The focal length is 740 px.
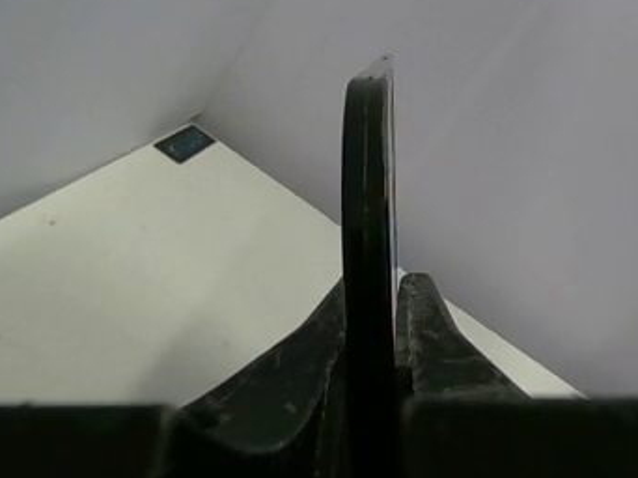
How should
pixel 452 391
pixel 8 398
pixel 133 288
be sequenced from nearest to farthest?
pixel 452 391
pixel 8 398
pixel 133 288

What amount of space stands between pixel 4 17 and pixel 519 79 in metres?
0.574

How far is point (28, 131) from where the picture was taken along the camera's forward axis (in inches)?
20.34

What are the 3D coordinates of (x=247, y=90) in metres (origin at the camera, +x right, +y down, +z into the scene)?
(-0.084, -0.178, 0.887)

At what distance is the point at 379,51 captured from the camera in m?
0.835

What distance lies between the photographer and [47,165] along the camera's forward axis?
58.2 cm

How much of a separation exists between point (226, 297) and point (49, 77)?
0.735 ft

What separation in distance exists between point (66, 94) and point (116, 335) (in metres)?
0.170

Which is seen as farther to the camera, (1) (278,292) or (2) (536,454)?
(1) (278,292)

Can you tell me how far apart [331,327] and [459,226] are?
0.795m

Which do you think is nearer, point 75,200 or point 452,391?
point 452,391

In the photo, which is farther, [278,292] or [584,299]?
[584,299]

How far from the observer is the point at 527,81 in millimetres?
809

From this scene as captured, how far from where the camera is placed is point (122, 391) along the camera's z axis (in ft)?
1.571

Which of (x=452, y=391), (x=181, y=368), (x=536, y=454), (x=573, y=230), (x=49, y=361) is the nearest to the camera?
(x=536, y=454)

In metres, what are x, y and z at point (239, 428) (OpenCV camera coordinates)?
(-0.007, 0.018, 0.074)

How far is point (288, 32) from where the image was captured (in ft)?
2.791

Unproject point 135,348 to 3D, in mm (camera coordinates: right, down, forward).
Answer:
(-121, 72, 514)

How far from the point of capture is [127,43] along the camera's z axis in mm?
563

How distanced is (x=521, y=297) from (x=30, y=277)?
59.0cm

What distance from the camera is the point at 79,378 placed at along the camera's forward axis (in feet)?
1.537

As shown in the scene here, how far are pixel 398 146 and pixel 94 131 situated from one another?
1.222ft

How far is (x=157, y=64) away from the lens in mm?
650
